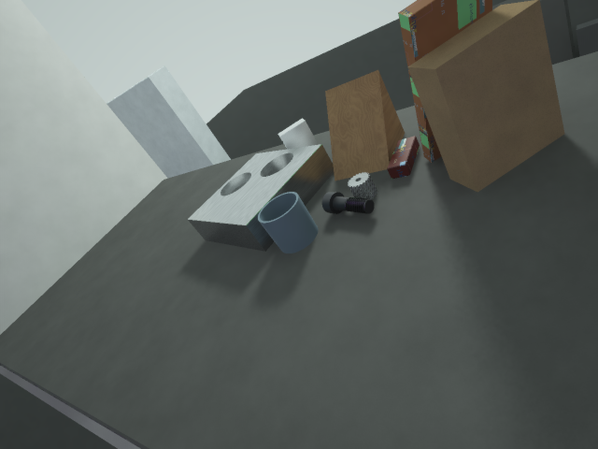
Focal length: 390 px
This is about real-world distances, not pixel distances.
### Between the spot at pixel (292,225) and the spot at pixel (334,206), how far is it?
about 5.6 cm

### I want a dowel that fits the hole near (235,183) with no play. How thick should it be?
about 5.4 cm

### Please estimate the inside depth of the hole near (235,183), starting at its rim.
about 1.5 cm

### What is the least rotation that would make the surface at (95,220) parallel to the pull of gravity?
about 0°

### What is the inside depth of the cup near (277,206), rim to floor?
about 4.6 cm

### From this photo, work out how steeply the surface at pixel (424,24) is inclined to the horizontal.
about 70°

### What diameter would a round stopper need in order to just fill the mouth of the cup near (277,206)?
about 4.7 cm

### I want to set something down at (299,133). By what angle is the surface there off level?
about 90°

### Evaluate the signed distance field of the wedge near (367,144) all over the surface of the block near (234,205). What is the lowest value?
about 0.9 cm

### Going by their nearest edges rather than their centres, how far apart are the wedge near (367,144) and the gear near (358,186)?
about 3.4 cm

